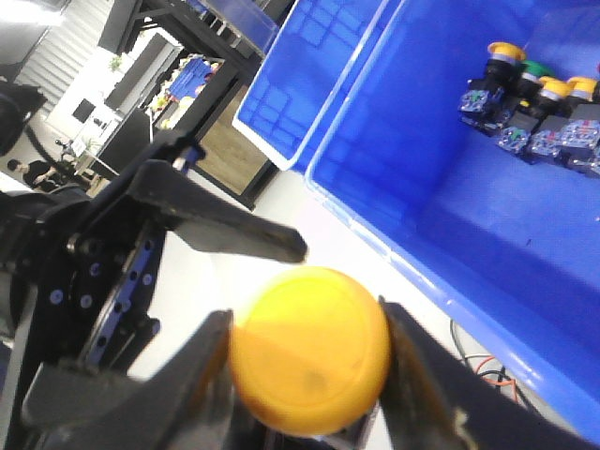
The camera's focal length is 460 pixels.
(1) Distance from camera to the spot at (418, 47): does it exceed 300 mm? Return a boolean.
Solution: True
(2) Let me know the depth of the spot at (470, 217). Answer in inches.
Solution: 20.0 in
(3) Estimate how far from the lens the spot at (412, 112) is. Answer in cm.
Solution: 52.6 cm
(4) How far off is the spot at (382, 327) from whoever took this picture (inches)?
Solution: 4.1 in
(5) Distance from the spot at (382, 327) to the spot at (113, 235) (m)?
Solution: 0.138 m
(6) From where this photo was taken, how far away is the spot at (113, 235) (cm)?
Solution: 19.9 cm
